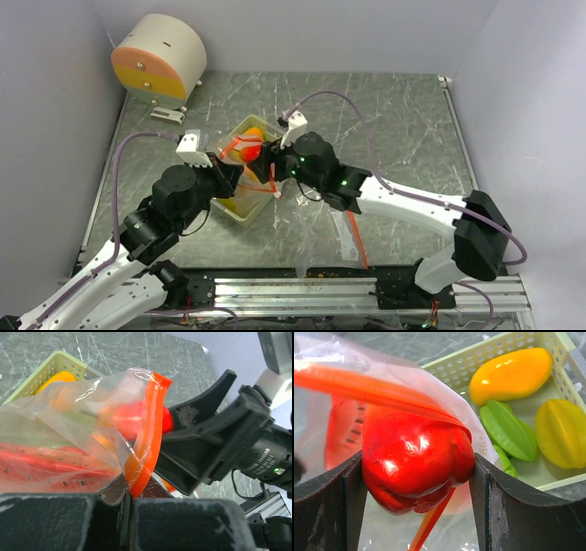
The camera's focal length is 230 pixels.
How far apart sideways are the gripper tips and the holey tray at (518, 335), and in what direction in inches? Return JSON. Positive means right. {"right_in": 5}
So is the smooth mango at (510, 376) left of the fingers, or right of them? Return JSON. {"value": "right"}
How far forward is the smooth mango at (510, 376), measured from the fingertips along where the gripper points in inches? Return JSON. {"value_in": 7}
